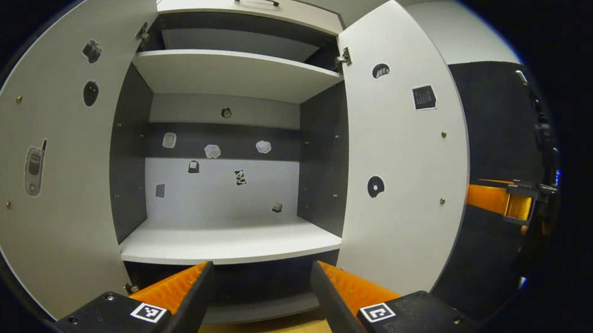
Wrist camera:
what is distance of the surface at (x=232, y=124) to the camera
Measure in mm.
The camera is 565 millimetres from the surface at (x=232, y=124).

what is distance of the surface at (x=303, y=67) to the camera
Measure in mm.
The camera is 402 millimetres from the surface at (x=303, y=67).

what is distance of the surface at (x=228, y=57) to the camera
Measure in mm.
The camera is 337 millimetres from the surface at (x=228, y=57).

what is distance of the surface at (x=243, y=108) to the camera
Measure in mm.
The camera is 579 millimetres from the surface at (x=243, y=108).

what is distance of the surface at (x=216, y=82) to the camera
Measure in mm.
The camera is 458 millimetres from the surface at (x=216, y=82).

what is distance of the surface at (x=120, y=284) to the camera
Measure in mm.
The camera is 168 millimetres from the surface at (x=120, y=284).

